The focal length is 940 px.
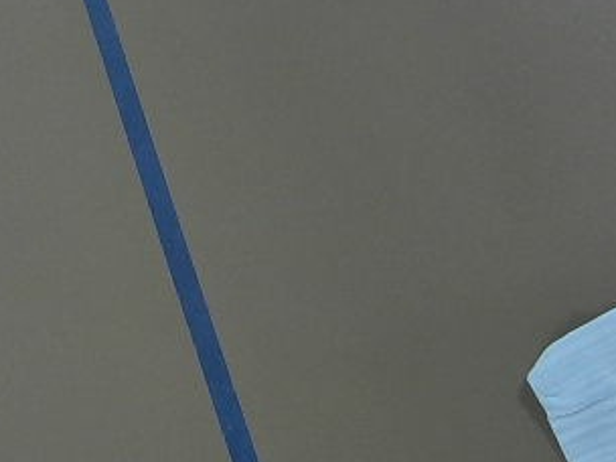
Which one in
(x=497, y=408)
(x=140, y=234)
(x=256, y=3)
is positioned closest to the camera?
(x=497, y=408)

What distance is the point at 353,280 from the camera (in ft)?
1.234

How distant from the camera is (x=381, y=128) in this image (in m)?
0.393

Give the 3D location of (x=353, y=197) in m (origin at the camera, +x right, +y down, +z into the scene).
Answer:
(0.018, -0.014, 0.386)

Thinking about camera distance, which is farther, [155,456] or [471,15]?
[471,15]

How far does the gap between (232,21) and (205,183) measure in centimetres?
7.4

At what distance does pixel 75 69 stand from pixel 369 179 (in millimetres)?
136

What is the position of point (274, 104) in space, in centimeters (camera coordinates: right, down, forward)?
(-1.4, -5.3, 39.9)

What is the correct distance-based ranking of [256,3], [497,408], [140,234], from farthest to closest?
[256,3] → [140,234] → [497,408]

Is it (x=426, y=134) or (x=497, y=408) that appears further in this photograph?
(x=426, y=134)

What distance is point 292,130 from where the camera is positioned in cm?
39.5

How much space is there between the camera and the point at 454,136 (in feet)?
1.279

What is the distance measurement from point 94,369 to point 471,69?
0.197 metres

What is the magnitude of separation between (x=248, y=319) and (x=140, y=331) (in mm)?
44

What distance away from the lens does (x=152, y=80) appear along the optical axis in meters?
0.405

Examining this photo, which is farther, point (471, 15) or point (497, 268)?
point (471, 15)

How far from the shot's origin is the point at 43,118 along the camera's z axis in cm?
40.3

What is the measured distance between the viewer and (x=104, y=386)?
1.216 feet

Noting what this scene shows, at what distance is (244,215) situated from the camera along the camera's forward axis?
0.386 meters

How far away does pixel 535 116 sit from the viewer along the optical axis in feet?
1.280

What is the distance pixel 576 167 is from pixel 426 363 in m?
0.100

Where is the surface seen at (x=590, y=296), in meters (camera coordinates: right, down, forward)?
(0.110, 0.026, 0.369)

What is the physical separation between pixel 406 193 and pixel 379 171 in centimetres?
1.4
